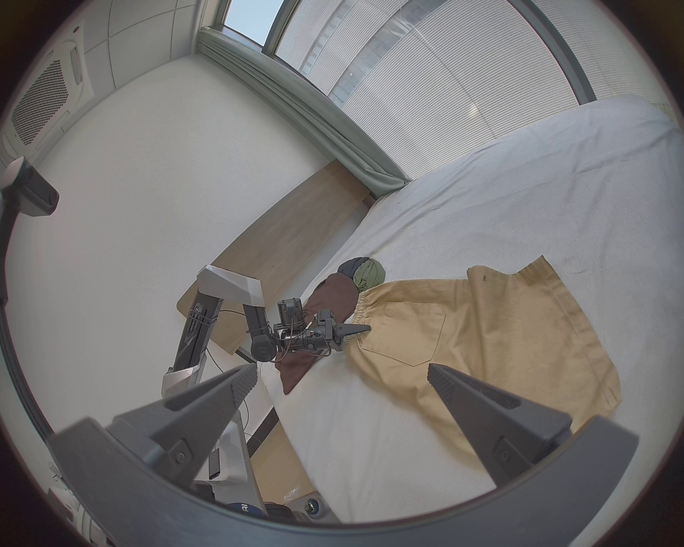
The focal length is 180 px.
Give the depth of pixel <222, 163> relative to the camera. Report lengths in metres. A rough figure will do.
0.96 m.
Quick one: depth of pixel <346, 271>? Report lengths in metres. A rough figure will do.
0.68 m.
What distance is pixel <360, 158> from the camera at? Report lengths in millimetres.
1186 mm.
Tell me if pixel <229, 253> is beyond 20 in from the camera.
Yes.
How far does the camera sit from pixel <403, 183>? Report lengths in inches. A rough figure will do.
47 in.
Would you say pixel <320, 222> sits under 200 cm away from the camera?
Yes.
